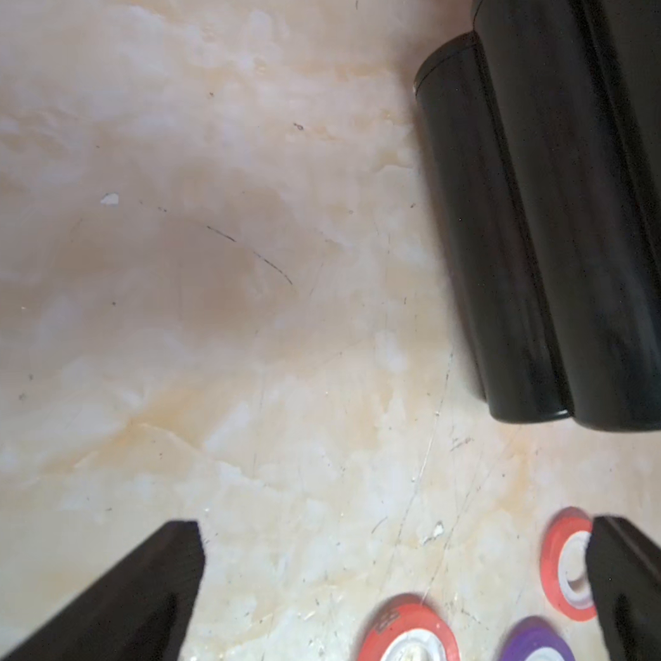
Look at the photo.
Estimate how far the purple tape sits to the left or right of the gripper tips. (Unit: centimeters)
Answer:
8.1 centimetres right.
For the purple tape, give the up-or-down offset from the gripper's boresight in the wrist image. (Unit: centimeters)
Answer:
18.0 centimetres down.
tcp to the purple tape along the approach axis, how far
(Unit: centimeters)
Answer:
Approximately 6.7 centimetres.
